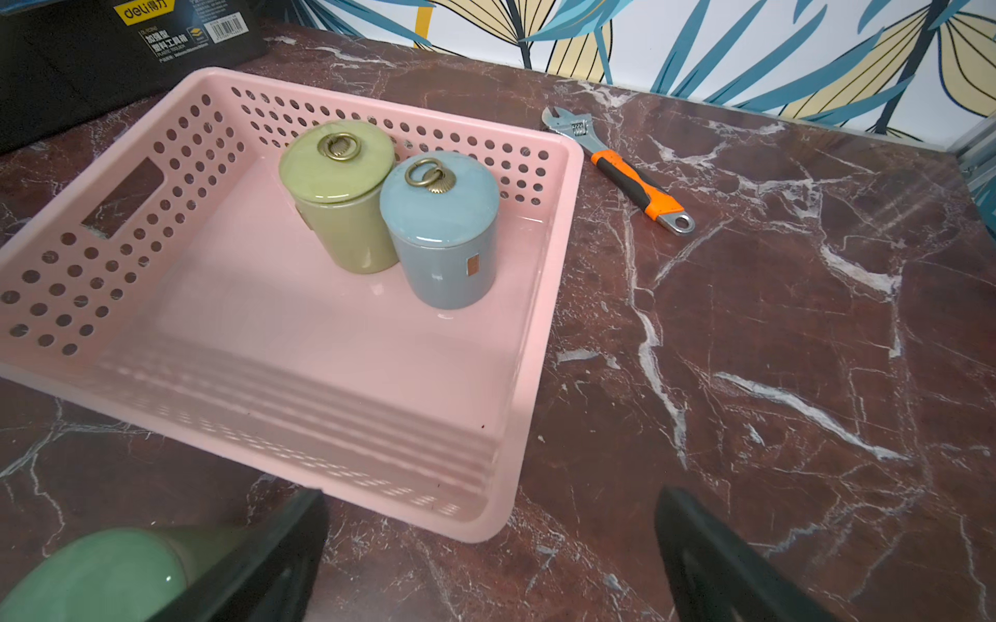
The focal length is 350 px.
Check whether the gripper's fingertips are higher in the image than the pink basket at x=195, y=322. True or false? false
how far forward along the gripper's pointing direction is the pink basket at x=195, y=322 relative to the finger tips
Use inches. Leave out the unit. 7.3
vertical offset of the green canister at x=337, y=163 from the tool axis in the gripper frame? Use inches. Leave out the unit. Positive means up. 2.5
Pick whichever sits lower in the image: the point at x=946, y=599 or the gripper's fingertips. the point at x=946, y=599
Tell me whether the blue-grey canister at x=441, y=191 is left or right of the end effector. left
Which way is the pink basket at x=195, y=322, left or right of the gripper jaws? left
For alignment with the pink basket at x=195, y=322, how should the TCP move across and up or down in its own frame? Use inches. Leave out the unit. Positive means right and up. (-9.5, -2.0)
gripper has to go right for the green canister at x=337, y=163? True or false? false
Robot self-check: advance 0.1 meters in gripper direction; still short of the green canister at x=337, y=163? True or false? true
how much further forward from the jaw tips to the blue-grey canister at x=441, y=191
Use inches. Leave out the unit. 6.6
